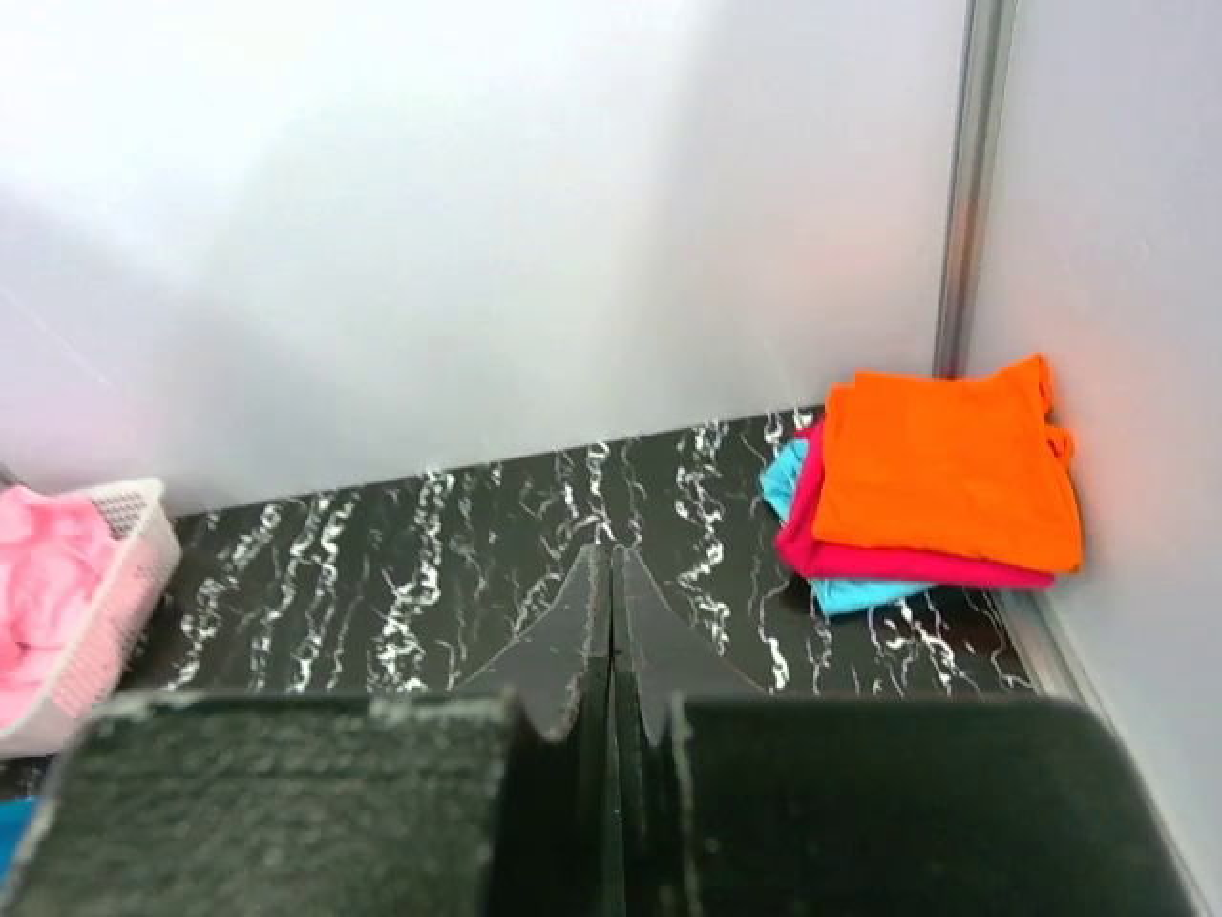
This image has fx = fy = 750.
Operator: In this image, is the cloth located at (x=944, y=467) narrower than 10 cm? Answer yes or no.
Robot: no
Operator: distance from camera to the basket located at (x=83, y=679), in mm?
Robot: The depth is 778 mm.
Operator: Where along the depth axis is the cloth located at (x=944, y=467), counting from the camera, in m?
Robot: The cloth located at (x=944, y=467) sits about 0.686 m away.
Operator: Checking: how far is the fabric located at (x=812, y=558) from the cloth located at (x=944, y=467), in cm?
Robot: It's about 14.7 cm.
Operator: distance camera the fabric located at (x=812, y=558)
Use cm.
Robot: 71.0 cm, roughly.
